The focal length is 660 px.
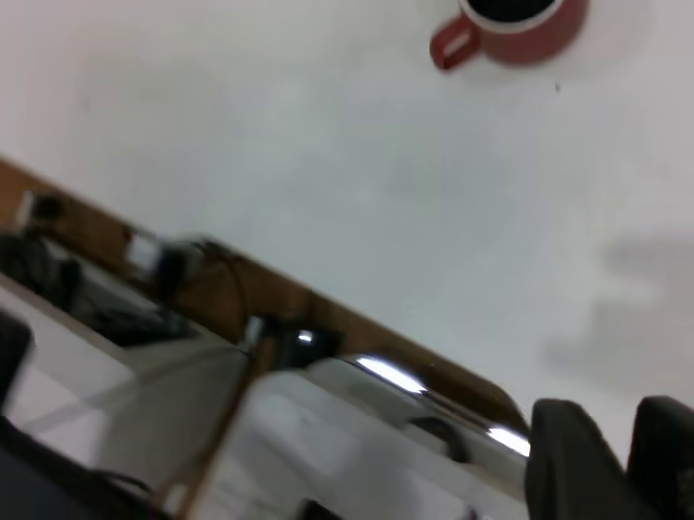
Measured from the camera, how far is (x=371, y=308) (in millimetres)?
587

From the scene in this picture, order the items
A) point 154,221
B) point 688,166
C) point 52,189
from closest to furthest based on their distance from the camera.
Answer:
point 688,166
point 154,221
point 52,189

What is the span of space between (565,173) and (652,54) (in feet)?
0.351

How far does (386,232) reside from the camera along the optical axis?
58.4 cm

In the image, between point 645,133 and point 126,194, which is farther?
point 126,194

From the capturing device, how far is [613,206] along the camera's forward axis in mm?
516

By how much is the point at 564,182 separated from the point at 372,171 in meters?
0.163

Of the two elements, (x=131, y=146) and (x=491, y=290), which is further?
(x=131, y=146)

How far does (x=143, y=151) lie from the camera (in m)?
0.683

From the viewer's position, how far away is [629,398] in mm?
510

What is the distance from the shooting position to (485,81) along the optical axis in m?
0.555

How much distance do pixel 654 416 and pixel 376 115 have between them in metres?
0.504

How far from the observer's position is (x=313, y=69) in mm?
617

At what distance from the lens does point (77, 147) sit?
71.4 cm

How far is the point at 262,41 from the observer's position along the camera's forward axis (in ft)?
2.095

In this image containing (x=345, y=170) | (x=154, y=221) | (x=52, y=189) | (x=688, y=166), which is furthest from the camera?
(x=52, y=189)

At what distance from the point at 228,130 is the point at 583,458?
592 millimetres

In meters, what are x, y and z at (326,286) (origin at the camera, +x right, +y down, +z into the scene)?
(-0.013, 0.019, 0.604)

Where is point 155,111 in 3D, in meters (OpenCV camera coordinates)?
(-0.190, -0.159, 0.681)

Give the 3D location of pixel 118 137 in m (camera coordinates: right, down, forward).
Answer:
(-0.233, -0.135, 0.695)

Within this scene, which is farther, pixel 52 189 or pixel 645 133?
pixel 52 189

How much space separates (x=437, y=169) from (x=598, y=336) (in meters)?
0.188

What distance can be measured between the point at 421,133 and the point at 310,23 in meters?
0.155
